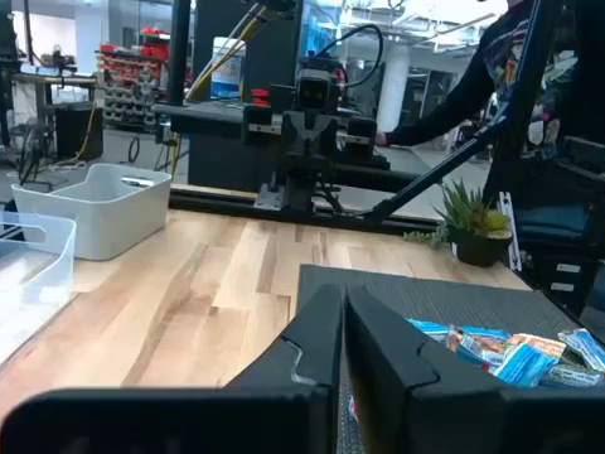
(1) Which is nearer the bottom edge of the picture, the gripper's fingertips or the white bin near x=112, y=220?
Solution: the gripper's fingertips
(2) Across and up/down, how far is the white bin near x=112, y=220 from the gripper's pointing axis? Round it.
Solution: 24 centimeters to the left, 10 centimeters down
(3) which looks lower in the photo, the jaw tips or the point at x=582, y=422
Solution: the point at x=582, y=422
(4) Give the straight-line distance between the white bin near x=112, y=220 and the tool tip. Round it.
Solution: 44 centimeters
